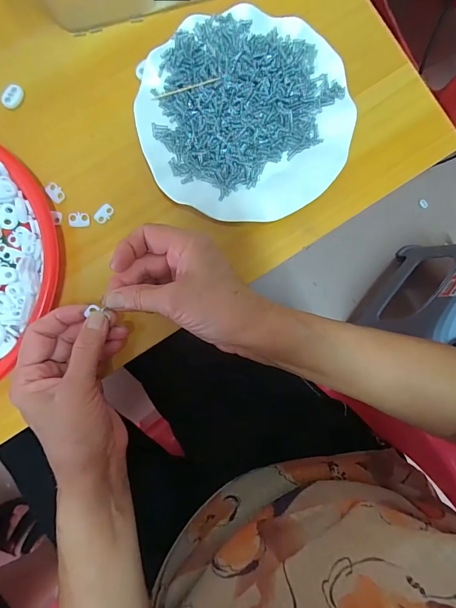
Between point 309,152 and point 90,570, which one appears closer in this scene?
point 90,570

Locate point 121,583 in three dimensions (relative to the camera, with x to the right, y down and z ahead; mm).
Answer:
(-77, 201, 248)

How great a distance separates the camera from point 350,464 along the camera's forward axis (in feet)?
1.12

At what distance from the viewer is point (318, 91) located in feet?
0.98

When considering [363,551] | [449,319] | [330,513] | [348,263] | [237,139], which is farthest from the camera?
[348,263]

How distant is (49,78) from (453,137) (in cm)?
37.6

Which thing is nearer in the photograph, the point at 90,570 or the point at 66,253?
the point at 90,570

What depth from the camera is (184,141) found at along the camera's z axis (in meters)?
0.29

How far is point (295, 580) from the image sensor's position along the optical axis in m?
0.22

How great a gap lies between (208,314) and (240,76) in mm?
217

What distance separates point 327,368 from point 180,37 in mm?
297

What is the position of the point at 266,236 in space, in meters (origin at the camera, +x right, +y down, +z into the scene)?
(0.036, -0.063, 0.319)

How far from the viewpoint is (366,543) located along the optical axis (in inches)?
7.95

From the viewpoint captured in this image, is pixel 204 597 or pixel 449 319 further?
pixel 449 319

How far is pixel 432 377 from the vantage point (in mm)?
249

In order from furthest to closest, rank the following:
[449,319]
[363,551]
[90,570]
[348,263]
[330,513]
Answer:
[348,263]
[449,319]
[330,513]
[90,570]
[363,551]

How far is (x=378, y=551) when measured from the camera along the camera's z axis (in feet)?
0.64

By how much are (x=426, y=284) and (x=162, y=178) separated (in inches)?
27.71

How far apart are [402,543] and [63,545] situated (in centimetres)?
21.5

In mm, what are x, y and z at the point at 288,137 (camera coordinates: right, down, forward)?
(54, -149, 304)

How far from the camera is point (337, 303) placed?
2.830 feet

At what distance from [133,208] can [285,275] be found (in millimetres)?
558

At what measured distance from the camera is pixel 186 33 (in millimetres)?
286
